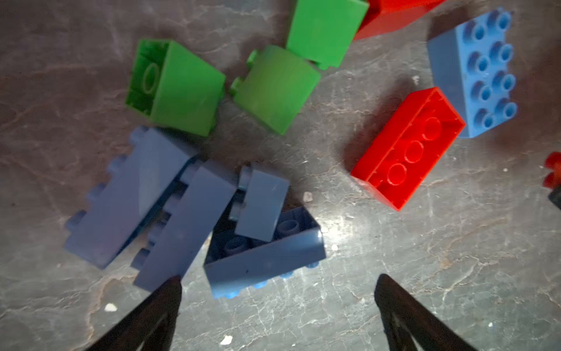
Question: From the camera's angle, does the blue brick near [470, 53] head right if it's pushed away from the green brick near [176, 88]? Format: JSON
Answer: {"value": "yes"}

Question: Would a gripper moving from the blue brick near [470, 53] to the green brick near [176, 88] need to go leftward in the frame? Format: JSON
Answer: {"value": "yes"}

